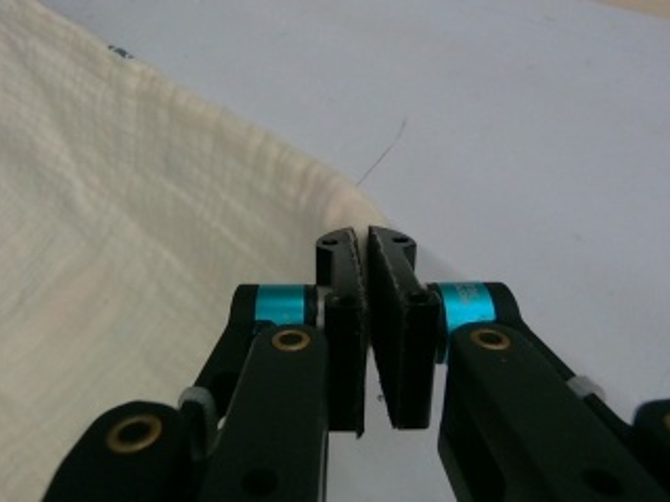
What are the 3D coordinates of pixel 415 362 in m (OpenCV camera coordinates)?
(0.014, 0.020, 0.081)

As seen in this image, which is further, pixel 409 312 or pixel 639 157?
pixel 639 157

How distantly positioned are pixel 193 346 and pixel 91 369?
1.79 inches

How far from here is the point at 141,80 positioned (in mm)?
210

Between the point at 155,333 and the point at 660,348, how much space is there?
182 mm

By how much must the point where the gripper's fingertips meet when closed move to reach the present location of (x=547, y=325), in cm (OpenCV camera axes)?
(6.9, 1.9, 4.7)

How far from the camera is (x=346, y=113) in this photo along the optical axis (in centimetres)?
22.5

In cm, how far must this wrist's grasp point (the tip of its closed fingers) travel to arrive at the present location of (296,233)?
7.2

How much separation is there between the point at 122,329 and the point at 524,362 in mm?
172

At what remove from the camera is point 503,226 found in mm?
180

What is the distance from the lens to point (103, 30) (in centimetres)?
30.8

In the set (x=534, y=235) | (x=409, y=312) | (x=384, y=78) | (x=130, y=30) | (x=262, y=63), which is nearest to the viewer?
(x=409, y=312)

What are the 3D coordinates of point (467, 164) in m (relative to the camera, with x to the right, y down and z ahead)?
(0.057, -0.037, 0.198)

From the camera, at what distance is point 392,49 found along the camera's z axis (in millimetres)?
241

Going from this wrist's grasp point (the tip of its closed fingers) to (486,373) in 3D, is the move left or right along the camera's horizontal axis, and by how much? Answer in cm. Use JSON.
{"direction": "right", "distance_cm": 1.7}

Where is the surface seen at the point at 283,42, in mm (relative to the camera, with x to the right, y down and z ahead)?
(-30, -121, 262)

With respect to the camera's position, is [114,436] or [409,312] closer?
[114,436]

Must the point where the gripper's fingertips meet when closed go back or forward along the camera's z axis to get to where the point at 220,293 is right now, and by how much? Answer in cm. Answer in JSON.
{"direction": "forward", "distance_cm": 7.5}

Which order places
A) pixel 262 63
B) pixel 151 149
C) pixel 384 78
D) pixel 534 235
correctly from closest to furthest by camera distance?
pixel 534 235, pixel 151 149, pixel 384 78, pixel 262 63

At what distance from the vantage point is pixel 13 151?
0.840 ft

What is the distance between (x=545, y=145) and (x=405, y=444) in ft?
0.44

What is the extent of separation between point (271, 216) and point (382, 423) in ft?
0.29

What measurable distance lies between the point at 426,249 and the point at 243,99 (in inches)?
5.29

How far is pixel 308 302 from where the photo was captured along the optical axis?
8.7cm

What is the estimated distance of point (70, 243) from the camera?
219 mm

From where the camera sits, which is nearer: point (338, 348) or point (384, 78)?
point (338, 348)

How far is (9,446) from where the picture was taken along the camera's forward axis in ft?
0.56
